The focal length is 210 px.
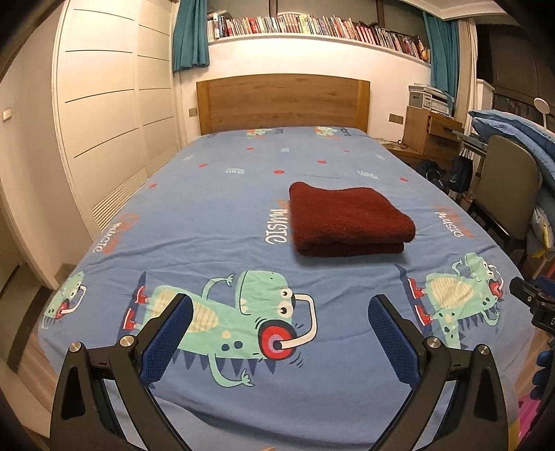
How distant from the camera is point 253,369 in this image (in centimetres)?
26.1

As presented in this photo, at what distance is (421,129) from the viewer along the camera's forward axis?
57.68 inches

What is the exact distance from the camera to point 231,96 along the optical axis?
62.78 inches

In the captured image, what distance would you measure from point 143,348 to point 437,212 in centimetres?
81.3

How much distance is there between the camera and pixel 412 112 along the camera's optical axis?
1.53 meters

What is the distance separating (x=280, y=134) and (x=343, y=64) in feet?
3.27

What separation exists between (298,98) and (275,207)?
1.52 m

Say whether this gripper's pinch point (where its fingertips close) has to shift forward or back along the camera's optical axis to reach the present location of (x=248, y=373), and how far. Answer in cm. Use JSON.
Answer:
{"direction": "forward", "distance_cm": 12.6}

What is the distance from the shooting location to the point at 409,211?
0.59 m

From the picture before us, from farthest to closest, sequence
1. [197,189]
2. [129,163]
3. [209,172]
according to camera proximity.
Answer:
[129,163]
[209,172]
[197,189]

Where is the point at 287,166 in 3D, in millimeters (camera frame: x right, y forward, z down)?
(36, 887, -288)

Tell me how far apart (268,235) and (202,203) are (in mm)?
276

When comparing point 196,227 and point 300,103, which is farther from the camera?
point 300,103

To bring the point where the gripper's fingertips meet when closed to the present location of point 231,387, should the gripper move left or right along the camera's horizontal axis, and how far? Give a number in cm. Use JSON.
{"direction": "left", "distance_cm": 6.7}

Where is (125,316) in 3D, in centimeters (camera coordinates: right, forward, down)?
(-30.0, 31.3, 16.1)

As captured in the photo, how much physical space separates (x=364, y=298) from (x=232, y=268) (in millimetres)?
260

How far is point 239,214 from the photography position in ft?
1.90

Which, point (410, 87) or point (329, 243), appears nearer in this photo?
point (329, 243)

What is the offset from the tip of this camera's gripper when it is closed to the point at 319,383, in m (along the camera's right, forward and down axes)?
(0.057, 0.110, 0.175)

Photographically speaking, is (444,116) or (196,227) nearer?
(196,227)

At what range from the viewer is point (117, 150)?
37.10 inches

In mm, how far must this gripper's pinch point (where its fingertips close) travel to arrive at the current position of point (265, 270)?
282

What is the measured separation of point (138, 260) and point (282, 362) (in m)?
0.40

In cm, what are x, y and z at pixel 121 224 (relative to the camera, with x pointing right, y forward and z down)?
(-53.0, 57.1, -3.1)

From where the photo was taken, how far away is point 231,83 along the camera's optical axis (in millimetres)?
1522

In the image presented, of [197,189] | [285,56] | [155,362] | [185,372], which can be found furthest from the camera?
[285,56]

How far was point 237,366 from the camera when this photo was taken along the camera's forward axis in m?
0.26
